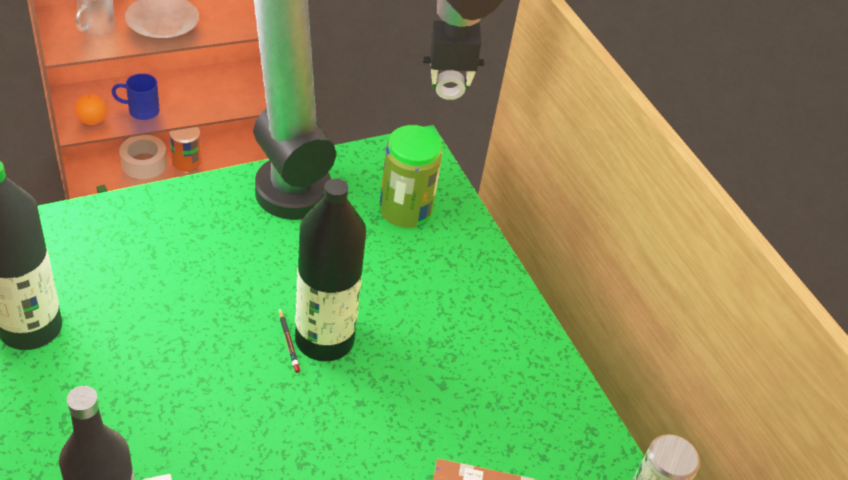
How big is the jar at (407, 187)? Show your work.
Actual size ≈ 16.5 cm
Endpoints: (401, 226), (418, 126)
Size in pixels = √((418 - 401)² + (226 - 126)²) = 101 px
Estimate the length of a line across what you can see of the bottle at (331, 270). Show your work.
Actual size ≈ 8.4 cm
Endpoints: (298, 269), (361, 271)
Size in pixels = √((361 - 298)² + (271 - 269)²) = 63 px
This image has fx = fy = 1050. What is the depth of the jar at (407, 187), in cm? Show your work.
Depth = focal length × actual size / size in pixels = 1050 × 16.5 / 101 = 171.5 cm
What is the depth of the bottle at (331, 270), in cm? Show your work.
Depth = focal length × actual size / size in pixels = 1050 × 8.4 / 63 = 140.0 cm
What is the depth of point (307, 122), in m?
1.592
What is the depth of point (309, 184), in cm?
166.8
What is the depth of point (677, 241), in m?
1.522
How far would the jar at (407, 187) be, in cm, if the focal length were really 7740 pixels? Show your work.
Depth = focal length × actual size / size in pixels = 7740 × 16.5 / 101 = 1264.5 cm
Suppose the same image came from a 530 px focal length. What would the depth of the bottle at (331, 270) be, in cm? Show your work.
Depth = focal length × actual size / size in pixels = 530 × 8.4 / 63 = 70.7 cm
